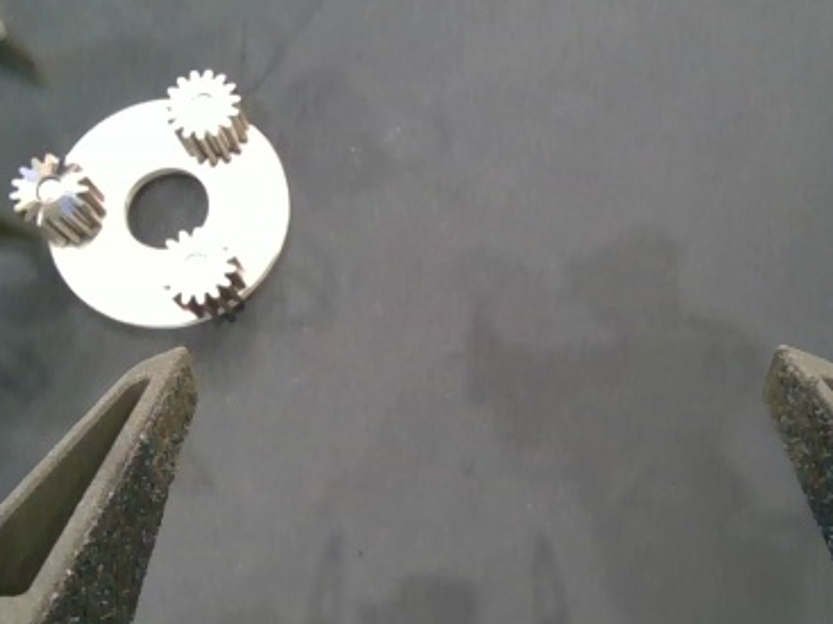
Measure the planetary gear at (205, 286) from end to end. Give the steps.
True size ≈ 4.4 cm
Endpoints: (205, 237), (205, 314)
Size in the image = 314 − 237 = 77 px
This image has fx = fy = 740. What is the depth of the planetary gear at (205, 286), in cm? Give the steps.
Depth = focal length × true size ÷ size in the image = 740 × 4.4 ÷ 77 = 42.3 cm
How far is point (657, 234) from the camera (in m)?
0.41
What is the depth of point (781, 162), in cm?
41.6
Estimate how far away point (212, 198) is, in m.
0.41
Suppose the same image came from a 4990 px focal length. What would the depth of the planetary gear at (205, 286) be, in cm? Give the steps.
Depth = focal length × true size ÷ size in the image = 4990 × 4.4 ÷ 77 = 285.1 cm
